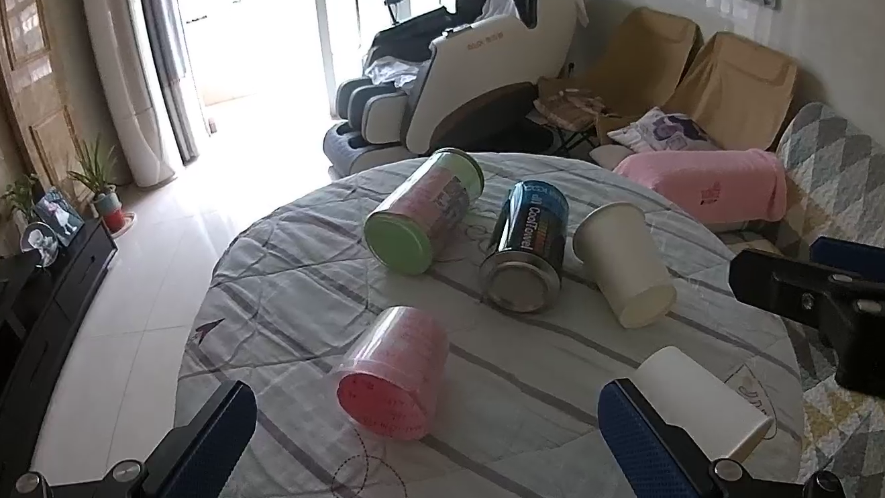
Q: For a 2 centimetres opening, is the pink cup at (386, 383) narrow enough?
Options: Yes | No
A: No
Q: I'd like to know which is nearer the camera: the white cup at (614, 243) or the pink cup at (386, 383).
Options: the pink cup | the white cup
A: the pink cup
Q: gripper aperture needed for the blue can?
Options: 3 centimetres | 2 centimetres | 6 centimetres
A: 6 centimetres
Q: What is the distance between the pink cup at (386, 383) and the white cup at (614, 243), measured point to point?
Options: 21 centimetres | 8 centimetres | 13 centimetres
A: 21 centimetres
